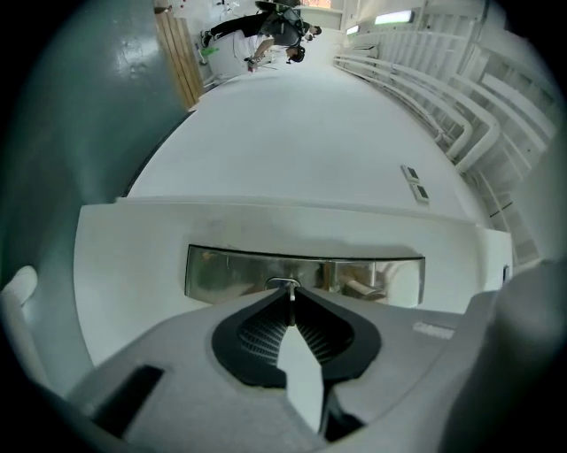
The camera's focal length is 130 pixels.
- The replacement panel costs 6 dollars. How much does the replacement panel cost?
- The replacement panel costs 6 dollars.
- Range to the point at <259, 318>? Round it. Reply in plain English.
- Estimated at 7 centimeters.
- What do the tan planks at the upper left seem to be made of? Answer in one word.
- Wood
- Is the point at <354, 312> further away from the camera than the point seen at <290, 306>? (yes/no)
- no
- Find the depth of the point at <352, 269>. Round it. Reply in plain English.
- Roughly 13 centimeters from the viewpoint.
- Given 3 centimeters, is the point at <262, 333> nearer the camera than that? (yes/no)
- no
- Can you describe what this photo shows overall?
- A gripper with black jaws is in front of a pale panel that has a shiny, reflective strip on it. Behind it are a broad white surface, a grey-green wall on the left and white rails or pipes on the right. A person appears at the top of the wide-angle view.
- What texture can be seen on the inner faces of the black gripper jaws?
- They have a pattern of fine ridges.
